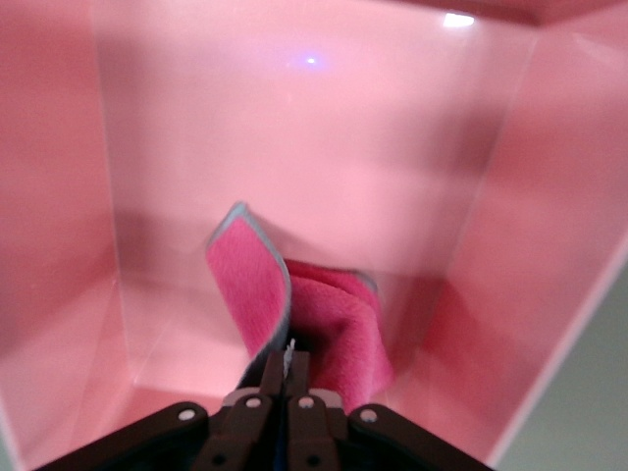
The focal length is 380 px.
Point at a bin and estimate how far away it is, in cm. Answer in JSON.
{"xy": [430, 147], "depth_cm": 21.6}
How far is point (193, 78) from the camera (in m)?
0.200
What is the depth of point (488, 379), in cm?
19.7
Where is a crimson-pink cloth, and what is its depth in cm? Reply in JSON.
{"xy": [276, 296], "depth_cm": 22.0}
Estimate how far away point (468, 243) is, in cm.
23.2
